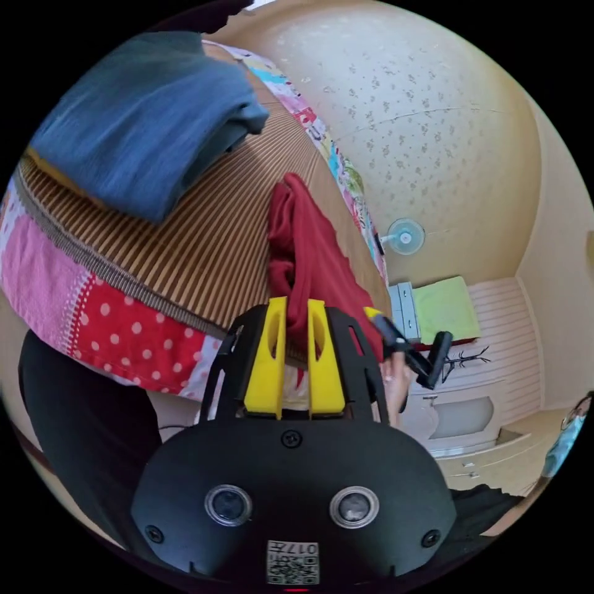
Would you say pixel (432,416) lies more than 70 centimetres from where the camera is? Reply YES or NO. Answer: YES
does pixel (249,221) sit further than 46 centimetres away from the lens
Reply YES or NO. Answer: NO
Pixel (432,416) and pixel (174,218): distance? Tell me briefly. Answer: That's roughly 277.4 centimetres.
